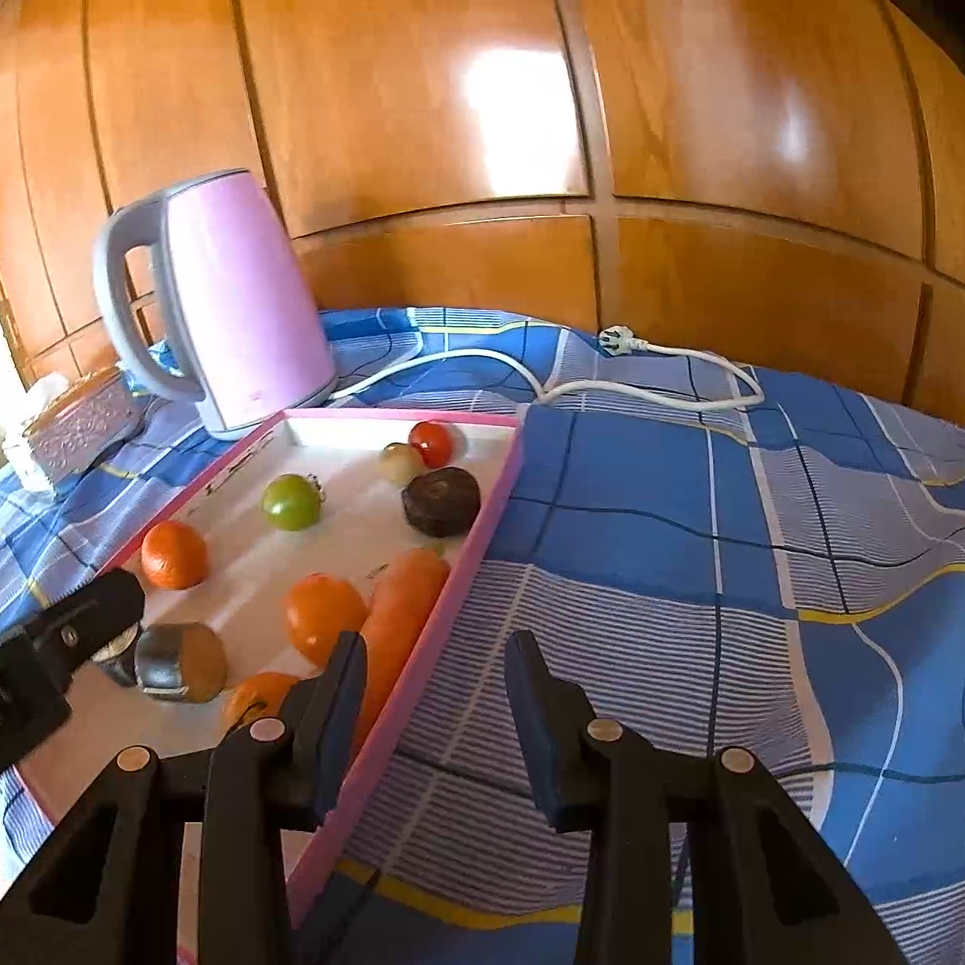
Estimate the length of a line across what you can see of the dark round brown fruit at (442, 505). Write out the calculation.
Physical size: about 3.5 cm
Endpoints: (434, 471), (450, 535)
Size in pixels = sqrt((450 - 434)^2 + (535 - 471)^2) = 66 px
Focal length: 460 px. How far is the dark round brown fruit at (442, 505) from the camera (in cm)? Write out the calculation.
Depth = focal length * physical size / size in pixels = 460 * 3.5 / 66 = 24.4 cm
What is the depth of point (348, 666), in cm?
10.0
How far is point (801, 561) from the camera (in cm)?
18.5
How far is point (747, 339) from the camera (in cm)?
35.8
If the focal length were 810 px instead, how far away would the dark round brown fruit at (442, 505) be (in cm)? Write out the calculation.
Depth = focal length * physical size / size in pixels = 810 * 3.5 / 66 = 43.0 cm
